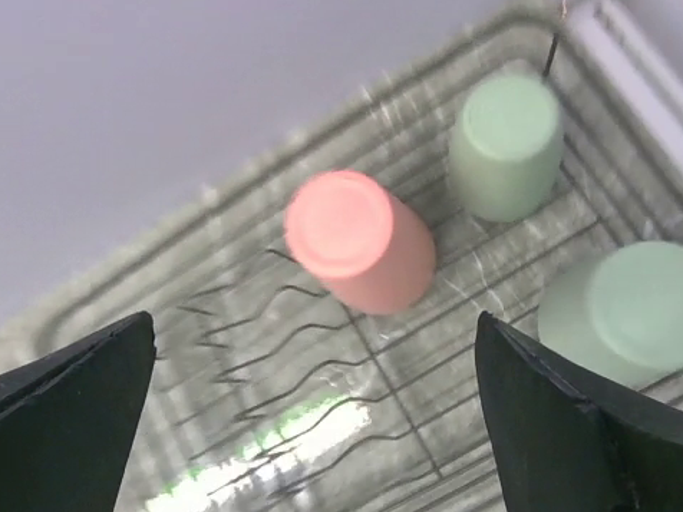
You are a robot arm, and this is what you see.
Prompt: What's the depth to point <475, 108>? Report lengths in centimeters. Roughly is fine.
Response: 32 centimeters from the camera.

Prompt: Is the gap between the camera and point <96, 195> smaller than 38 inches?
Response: yes

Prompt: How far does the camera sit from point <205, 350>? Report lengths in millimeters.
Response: That's 480 millimeters.

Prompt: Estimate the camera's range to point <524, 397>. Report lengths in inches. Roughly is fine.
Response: About 4 inches from the camera.

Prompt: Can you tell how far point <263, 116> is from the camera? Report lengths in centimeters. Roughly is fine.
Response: Depth: 45 centimeters.

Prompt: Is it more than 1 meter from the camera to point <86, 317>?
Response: no

